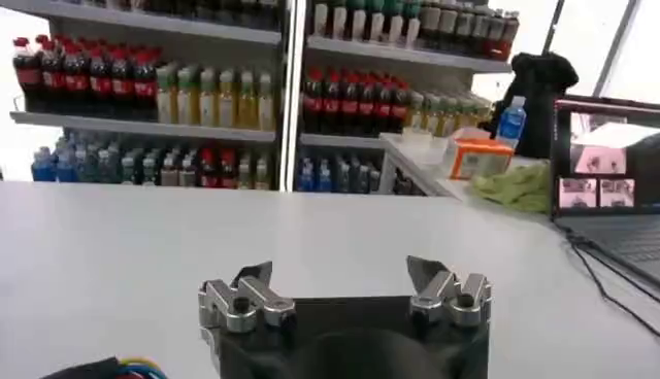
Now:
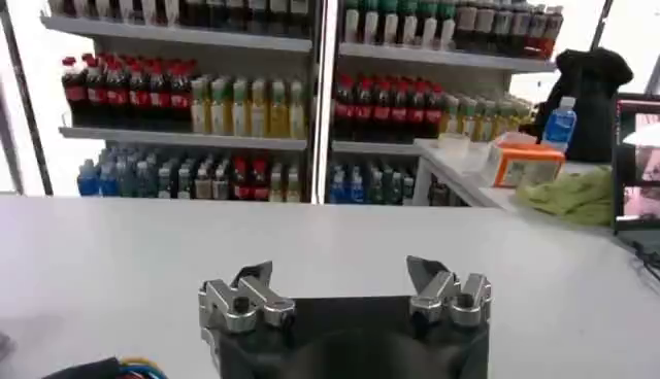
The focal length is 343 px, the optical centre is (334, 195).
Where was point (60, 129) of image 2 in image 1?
[12, 114]
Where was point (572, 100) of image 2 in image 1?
[523, 99]
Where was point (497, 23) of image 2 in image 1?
[459, 24]
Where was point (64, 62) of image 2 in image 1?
[16, 43]
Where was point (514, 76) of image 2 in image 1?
[475, 76]
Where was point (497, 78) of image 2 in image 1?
[459, 77]
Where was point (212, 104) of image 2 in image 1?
[179, 93]
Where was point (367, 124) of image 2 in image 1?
[335, 117]
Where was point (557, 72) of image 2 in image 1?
[512, 73]
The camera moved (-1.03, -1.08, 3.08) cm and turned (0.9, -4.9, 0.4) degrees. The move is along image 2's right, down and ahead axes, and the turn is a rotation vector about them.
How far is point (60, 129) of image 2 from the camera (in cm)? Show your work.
Same point in image 1: (12, 114)
Lens distortion: small
Corrected for the turn = (12, 114) rotated by (-0.9, 4.9, -0.4) degrees = (64, 127)
Disparity in x = 64 - 60 = 4 px, too small to triangulate
Estimated depth ≈ 121.3 cm
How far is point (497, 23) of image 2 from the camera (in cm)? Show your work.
Same point in image 1: (459, 24)
Lens distortion: small
Corrected for the turn = (459, 24) rotated by (-0.9, 4.9, -0.4) degrees = (491, 24)
Disparity in x = 491 - 497 = -6 px, too small to triangulate
Estimated depth ≈ 127.4 cm
